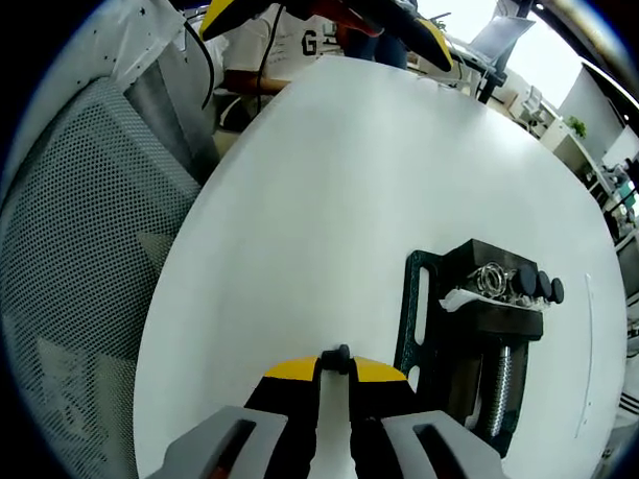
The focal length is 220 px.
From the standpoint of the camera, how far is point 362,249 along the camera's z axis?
0.520 feet

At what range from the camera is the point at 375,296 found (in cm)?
14.2

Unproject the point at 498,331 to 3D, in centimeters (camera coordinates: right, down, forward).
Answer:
(10.4, 5.2, 8.9)

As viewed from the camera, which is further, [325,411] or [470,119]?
[470,119]

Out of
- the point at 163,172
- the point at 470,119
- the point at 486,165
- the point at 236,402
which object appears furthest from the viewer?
the point at 470,119

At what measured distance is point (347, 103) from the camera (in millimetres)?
261

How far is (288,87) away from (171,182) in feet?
0.775

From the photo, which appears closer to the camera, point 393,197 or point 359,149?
point 393,197

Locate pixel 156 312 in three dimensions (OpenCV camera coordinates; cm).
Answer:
(-12.4, 5.2, 12.7)

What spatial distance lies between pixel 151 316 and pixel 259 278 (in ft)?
0.308

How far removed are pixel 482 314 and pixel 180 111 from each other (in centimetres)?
33.3

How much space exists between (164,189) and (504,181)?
0.400 m

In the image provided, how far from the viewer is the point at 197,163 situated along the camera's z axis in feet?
0.848

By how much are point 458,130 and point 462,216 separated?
0.613 ft

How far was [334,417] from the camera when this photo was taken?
103 mm

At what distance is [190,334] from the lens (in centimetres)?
12.2

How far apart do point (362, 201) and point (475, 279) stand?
0.351 ft

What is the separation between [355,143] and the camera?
21.7 cm

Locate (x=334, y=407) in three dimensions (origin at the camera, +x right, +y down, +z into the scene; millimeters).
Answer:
(8, 102, 107)

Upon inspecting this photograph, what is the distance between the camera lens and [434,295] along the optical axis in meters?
0.138

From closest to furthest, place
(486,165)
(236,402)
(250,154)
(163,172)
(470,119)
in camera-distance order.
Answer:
(236,402)
(163,172)
(250,154)
(486,165)
(470,119)

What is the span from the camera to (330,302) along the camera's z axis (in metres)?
0.140
